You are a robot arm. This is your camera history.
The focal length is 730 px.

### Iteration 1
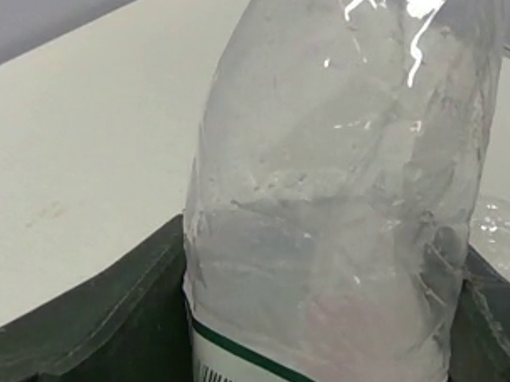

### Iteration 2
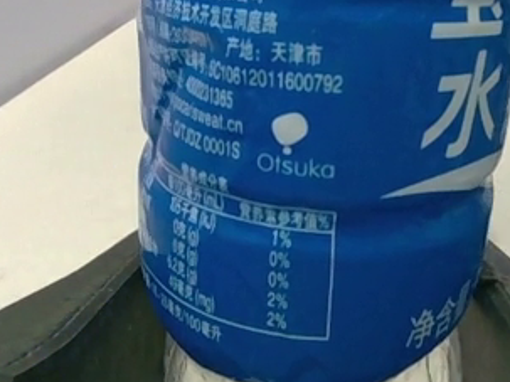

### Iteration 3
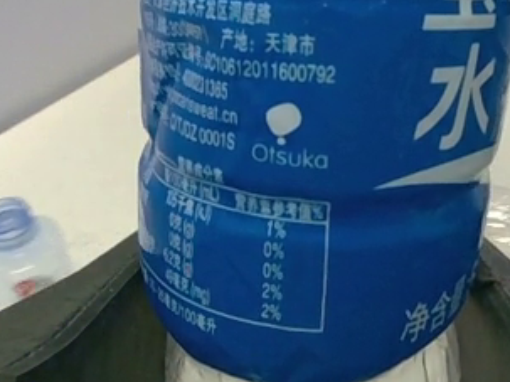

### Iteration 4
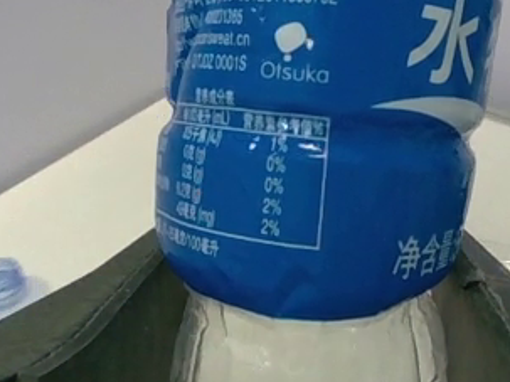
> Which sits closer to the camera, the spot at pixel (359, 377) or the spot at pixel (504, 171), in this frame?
spot at pixel (359, 377)
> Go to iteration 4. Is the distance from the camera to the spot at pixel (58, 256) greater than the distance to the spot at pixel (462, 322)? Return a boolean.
true
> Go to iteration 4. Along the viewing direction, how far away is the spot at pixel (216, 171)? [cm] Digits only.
9.8
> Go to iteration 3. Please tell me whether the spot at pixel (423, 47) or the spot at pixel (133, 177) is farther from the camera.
spot at pixel (133, 177)
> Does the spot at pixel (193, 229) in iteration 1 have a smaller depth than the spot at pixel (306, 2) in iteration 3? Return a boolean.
false
